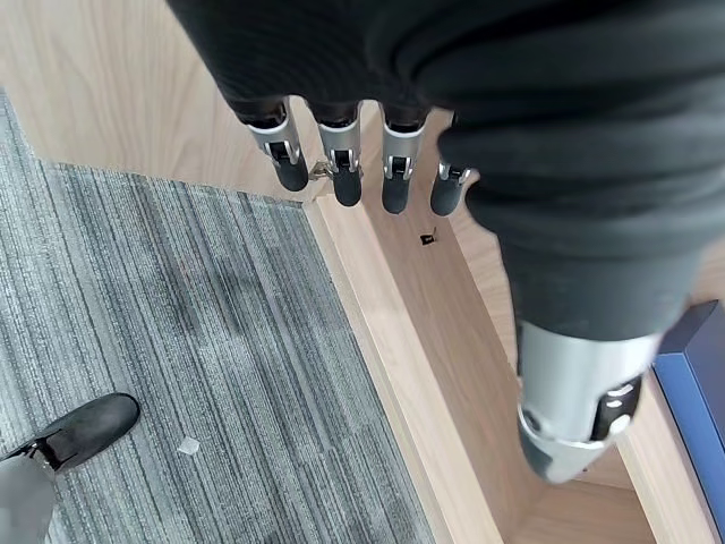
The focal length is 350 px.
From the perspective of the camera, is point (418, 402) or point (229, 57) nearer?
point (229, 57)

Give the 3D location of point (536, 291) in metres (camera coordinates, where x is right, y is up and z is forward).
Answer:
(0.032, 0.000, 0.069)

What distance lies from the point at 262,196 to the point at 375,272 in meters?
0.272

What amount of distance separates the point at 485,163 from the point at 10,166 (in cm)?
71.4

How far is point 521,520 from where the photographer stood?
0.723m

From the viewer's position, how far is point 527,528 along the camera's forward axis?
69.6 centimetres

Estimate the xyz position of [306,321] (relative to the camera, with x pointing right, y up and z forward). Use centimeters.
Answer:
(-12.4, -5.5, 68.9)

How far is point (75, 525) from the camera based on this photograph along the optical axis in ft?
1.472

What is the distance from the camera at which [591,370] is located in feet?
0.235

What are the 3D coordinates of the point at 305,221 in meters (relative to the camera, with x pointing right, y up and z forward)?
(-0.137, 0.150, 0.744)

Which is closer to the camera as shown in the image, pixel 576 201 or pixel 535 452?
pixel 576 201

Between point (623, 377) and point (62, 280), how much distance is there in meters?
0.655

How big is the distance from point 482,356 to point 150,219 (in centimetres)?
70.4

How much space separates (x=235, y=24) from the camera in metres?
0.066

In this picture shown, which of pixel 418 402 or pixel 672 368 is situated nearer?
pixel 672 368

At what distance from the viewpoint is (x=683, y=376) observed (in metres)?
0.411

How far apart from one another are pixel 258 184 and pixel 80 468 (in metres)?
0.489

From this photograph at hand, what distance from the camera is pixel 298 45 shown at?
2.67 inches

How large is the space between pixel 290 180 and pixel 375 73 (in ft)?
0.345

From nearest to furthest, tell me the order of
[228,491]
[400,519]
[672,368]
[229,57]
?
[229,57]
[672,368]
[228,491]
[400,519]

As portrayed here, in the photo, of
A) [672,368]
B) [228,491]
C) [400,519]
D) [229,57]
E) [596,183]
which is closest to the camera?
[596,183]

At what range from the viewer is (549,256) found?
0.062 m

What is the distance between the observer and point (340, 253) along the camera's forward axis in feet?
2.285
